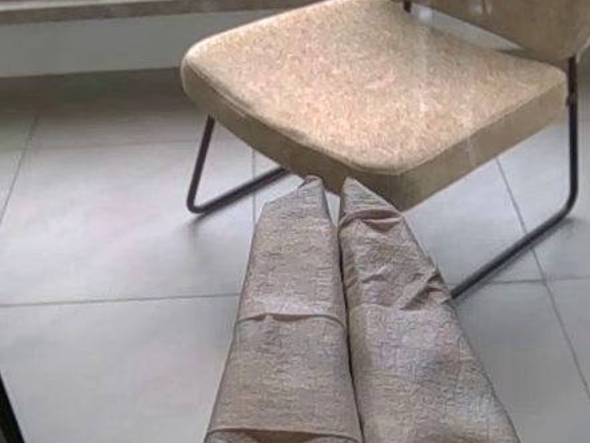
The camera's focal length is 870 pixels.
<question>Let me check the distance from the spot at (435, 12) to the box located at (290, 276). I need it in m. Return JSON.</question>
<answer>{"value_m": null}</answer>
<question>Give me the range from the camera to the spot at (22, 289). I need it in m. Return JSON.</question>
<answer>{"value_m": 1.72}</answer>
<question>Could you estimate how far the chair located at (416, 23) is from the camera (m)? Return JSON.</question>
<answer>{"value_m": 1.75}</answer>
